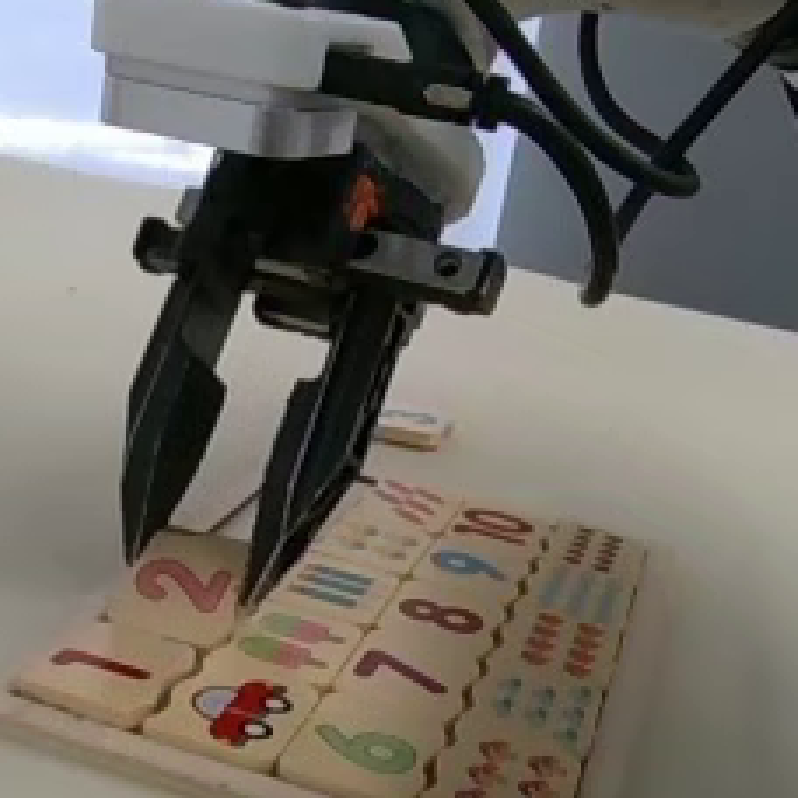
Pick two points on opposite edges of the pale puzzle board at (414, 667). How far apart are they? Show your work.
Actual size ≈ 12.8 cm
Opposite edges: (122, 577), (637, 736)
Size in the image = √((637 − 122)² + (736 − 577)²) = 539 px
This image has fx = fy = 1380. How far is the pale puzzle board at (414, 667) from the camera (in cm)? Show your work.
Distance from the camera = focal length × actual size / size in the image = 1380 × 12.8 / 539 = 32.8 cm
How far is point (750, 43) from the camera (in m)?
0.353
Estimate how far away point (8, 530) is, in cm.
37.2
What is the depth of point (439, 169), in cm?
30.9
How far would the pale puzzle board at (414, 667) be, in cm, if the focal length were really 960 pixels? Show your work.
Distance from the camera = focal length × actual size / size in the image = 960 × 12.8 / 539 = 22.8 cm
